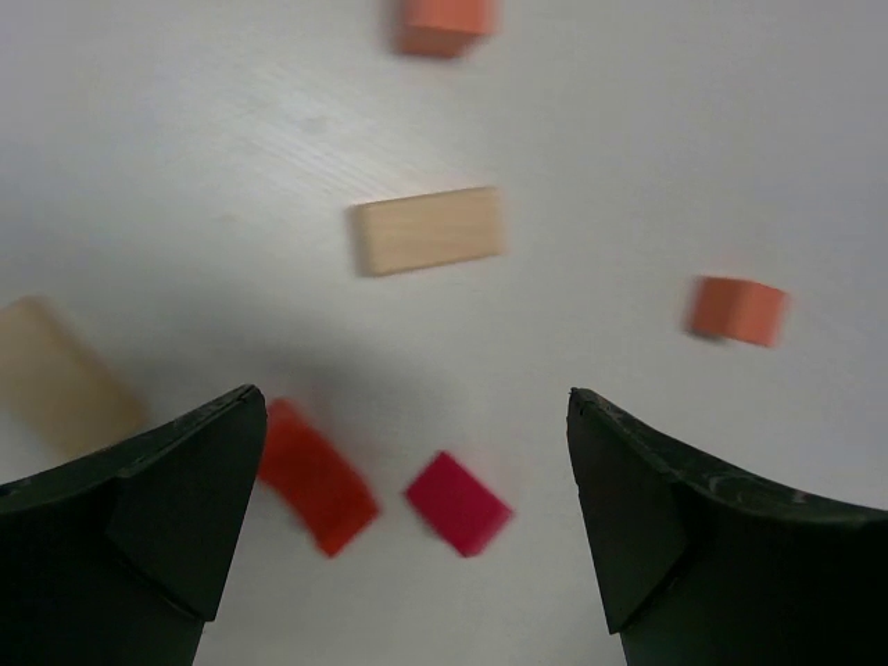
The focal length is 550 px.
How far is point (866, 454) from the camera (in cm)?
37.0
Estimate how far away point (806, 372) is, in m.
0.337
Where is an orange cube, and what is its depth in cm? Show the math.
Position in the image: (736, 308)
Edges: (733, 337), (743, 280)
Size in pixels = √((743 − 733)² + (337 − 280)²) = 58 px
Real size ≈ 2.9 cm
Distance from the camera = focal length × real size ÷ size in pixels = 550 × 2.9 ÷ 58 = 27.5 cm
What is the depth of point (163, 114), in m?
0.203
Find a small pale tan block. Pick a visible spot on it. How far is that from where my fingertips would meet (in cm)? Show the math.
Where the fingertips would meet: at (413, 399), depth ≈ 14.9 cm
Small pale tan block: at (448, 228), depth ≈ 23.2 cm
Ahead = object depth − fingertip depth = 23.2 − 14.9 = 8.3 cm
Right of the fingertips ≈ 1.2 cm
Down from the fingertips ≈ -6.4 cm
Total distance = √(ahead² + right² + down²) = √(8.3² + 1.2² + (-6.4)²) = 10.5 cm
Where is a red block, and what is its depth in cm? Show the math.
Position in the image: (303, 468)
Edges: (283, 498), (334, 450)
Size in pixels = √((334 − 283)² + (498 − 450)²) = 70 px
Real size ≈ 2.8 cm
Distance from the camera = focal length × real size ÷ size in pixels = 550 × 2.8 ÷ 70 = 22.0 cm
